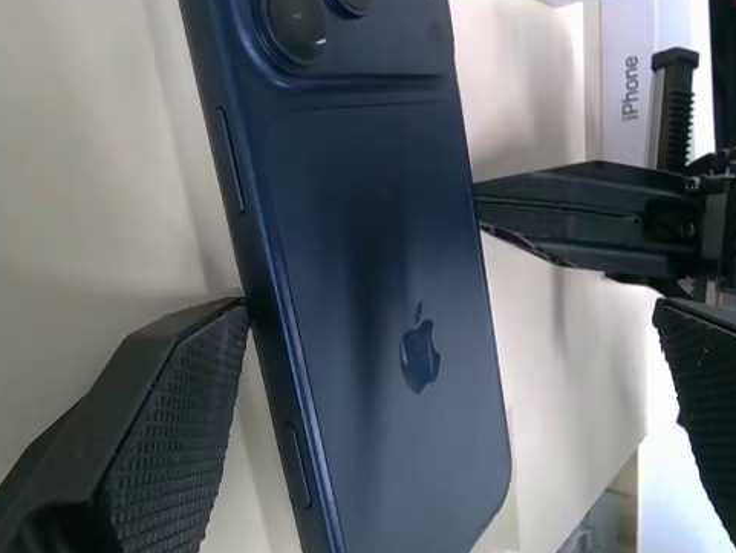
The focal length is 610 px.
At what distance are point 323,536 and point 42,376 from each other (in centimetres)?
5.3

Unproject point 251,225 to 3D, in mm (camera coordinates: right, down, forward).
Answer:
(-18, -8, 95)

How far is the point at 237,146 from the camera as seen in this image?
9.3 centimetres

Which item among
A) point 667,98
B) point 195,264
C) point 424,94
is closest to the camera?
point 195,264

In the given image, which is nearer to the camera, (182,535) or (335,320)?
(182,535)

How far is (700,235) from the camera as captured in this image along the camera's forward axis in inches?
6.39

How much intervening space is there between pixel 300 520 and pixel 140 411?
5.4 cm

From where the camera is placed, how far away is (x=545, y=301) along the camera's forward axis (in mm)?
216

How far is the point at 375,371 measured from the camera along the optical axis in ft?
0.37

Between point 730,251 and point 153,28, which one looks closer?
point 153,28

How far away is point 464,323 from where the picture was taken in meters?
0.14

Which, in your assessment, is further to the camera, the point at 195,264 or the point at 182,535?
the point at 195,264

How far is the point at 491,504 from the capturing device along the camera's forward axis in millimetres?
139

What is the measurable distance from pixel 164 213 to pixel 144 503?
0.147ft

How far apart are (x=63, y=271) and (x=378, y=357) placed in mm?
55

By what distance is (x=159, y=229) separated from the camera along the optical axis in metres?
0.09

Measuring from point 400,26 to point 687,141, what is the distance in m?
0.13

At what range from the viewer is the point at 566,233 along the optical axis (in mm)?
156

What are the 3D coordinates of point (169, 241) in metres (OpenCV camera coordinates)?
(-0.031, -0.005, 0.095)

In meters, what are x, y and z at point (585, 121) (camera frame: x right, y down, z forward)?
(0.094, -0.067, 0.253)

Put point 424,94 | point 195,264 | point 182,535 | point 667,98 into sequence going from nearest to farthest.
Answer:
point 182,535 → point 195,264 → point 424,94 → point 667,98

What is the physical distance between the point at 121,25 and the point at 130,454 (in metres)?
0.06

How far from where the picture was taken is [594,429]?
258 mm
